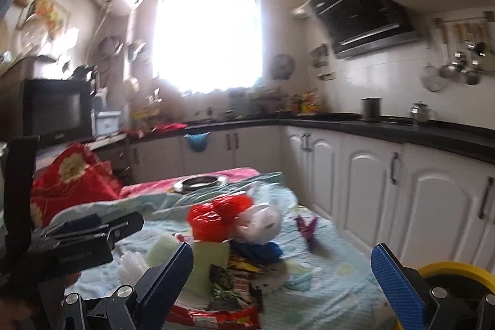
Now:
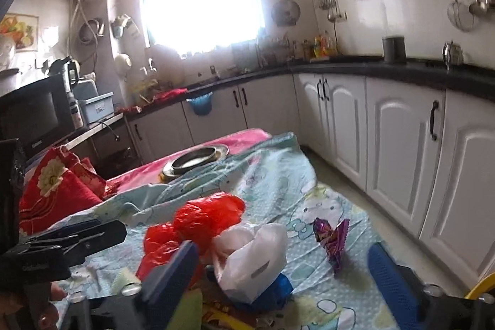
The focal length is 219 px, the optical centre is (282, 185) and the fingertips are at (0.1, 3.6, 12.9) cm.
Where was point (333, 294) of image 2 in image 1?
[308, 259]
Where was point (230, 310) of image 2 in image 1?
[244, 259]
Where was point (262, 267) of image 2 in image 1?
[271, 224]
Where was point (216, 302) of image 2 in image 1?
[234, 256]
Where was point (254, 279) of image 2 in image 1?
[266, 230]
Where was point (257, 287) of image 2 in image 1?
[266, 237]
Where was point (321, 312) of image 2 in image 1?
[301, 267]
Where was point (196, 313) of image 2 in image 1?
[224, 254]
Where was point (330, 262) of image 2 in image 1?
[306, 243]
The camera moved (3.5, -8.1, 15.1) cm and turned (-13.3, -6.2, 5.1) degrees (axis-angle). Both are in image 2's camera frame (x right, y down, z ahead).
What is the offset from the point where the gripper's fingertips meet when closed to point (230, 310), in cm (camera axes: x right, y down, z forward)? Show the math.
Match in image 1: (244, 259)
Lens distortion: too large to triangulate
Estimated depth ~ 18.4 cm
Right of the camera ~ -5.1 cm
Down from the camera ~ 12.2 cm
From the fingertips = (right, down, depth) - fingertips = (-5.1, 12.2, 18.4) - (0.1, 3.6, 12.9) = (-5.2, 8.6, 5.5) cm
Would closing now pinch that exact spot? no
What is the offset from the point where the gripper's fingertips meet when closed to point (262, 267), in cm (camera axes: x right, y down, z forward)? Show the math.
Match in image 1: (271, 224)
Lens distortion: small
With the camera's turn undone = (271, 224) rotated by (13.3, 6.2, -5.1) degrees = (296, 173)
Parallax in y = 173 - 267 = -94 px
Pixels from centre = 173 - 185 = -12 px
Depth = (focal length * move down - pixels from centre * move ahead) / parallax = (219 * (-8.1) - (-12) * 15.1) / (-94) = (-1773.9 - (-181.2)) / (-94) = -1592.7 / (-94) = 16.9 cm
Right of the camera ~ -1.6 cm
Down from the camera ~ 6.7 cm
From the fingertips = (right, down, depth) - fingertips = (-1.6, 6.7, 16.9) - (0.1, 3.6, 12.9) = (-1.7, 3.1, 4.0) cm
Would closing now pinch that exact spot? no
